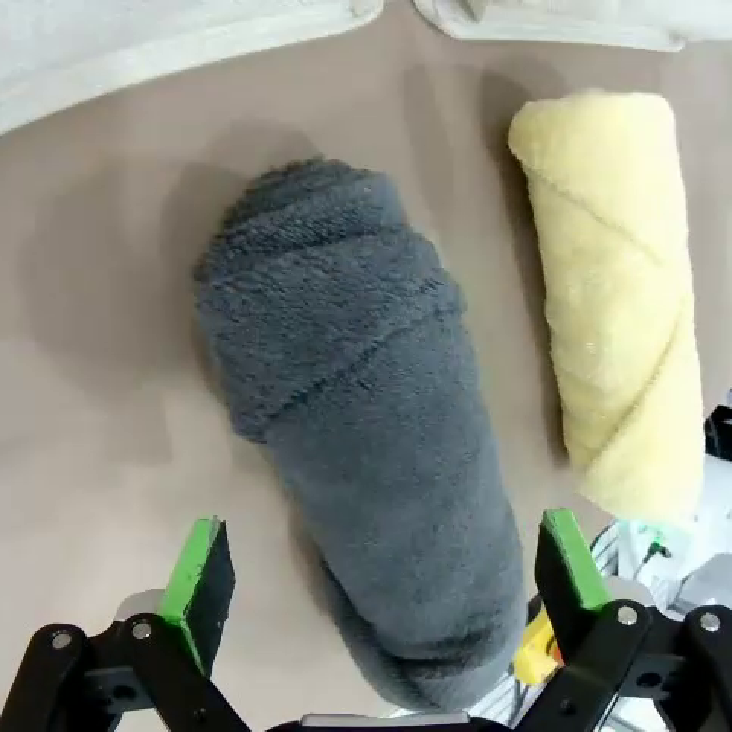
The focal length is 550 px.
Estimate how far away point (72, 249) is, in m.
0.157
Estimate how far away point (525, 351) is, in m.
0.281
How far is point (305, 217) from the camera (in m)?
0.137
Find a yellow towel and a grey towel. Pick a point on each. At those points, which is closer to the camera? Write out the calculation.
Yellow towel: at (613, 292), depth ≈ 23.0 cm
Grey towel: at (345, 427), depth ≈ 14.8 cm
Compare the depths: 14.8 < 23.0
Closer: grey towel
